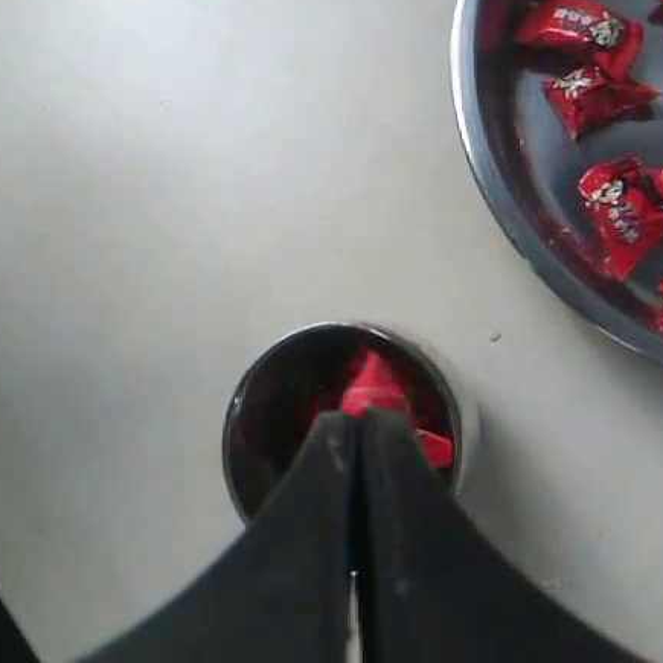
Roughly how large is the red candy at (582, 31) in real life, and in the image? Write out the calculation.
Real size ≈ 4.3 cm
Edges: (530, 12), (639, 52)
Apparent size = √((639 - 530)² + (52 - 12)²) = 116 px
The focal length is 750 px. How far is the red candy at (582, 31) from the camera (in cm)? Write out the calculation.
Distance from the camera = focal length · real size / apparent size = 750 · 4.3 / 116 = 27.8 cm
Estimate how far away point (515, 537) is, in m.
0.273
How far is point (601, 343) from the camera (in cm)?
27.9
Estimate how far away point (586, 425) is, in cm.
27.5
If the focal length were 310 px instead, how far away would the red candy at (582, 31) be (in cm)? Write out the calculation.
Distance from the camera = focal length · real size / apparent size = 310 · 4.3 / 116 = 11.5 cm
